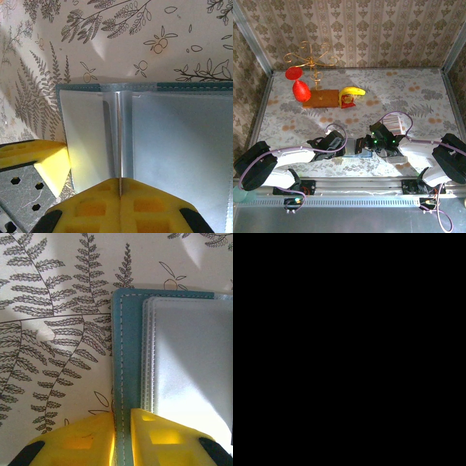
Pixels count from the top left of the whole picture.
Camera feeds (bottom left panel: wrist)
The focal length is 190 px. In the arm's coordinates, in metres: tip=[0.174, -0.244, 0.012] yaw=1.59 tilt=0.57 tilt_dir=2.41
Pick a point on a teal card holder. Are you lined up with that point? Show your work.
Teal card holder: pixel (128, 344)
Going straight down, the gripper lands at: (121, 419)
Error right in the picture ≈ 0.003 m
Error up in the picture ≈ 0.037 m
Picture right, in the arm's axes = (cos(yaw), sin(yaw)) = (cos(1.59), sin(1.59)) = (-0.019, 1.000)
Picture up, in the arm's axes = (-sin(yaw), cos(yaw)) = (-1.000, -0.019)
Move = error right · picture right + error up · picture up = 0.003 · (-0.019, 1.000) + 0.037 · (-1.000, -0.019) = (-0.037, 0.002) m
New position = tip + move = (0.174, -0.244) + (-0.037, 0.002) = (0.137, -0.242) m
Length of the move = √((-0.037)² + 0.002²) = 0.037 m
Lined up (within 0.02 m)? 0.037 ≥ 0.02, so no
